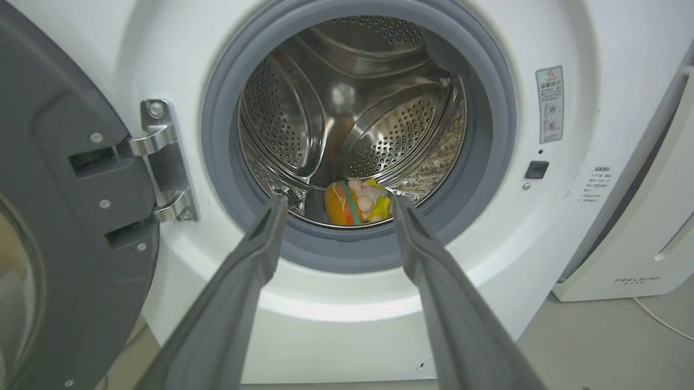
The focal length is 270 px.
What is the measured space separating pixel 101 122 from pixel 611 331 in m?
1.068

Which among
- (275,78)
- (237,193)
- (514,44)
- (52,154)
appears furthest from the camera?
(275,78)

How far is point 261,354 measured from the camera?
0.442 meters

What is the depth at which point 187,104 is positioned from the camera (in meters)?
0.258

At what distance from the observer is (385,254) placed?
14.55 inches

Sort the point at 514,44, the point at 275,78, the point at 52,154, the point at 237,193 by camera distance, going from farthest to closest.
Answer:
the point at 275,78
the point at 237,193
the point at 514,44
the point at 52,154

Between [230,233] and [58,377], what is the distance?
0.690 ft

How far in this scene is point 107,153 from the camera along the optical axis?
227 millimetres

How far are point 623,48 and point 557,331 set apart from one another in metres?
0.698

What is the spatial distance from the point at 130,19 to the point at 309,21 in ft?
0.473

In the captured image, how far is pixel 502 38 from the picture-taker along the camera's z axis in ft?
0.780

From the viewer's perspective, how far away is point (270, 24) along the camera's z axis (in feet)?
0.749

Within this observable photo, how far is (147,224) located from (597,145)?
47.9 cm

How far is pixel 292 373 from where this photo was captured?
48.2 centimetres

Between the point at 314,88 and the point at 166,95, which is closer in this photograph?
the point at 166,95

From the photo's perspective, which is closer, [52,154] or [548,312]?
[52,154]

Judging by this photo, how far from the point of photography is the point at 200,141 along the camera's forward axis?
0.911 ft

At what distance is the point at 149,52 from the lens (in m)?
0.230

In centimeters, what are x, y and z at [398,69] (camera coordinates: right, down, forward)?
(12.5, -27.3, 60.3)

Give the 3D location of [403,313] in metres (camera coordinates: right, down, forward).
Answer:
(0.091, 0.189, 0.398)

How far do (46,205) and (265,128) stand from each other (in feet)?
1.621

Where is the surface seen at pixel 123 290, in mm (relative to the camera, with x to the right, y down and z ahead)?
(-220, 102, 259)

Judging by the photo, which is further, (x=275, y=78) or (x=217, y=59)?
(x=275, y=78)
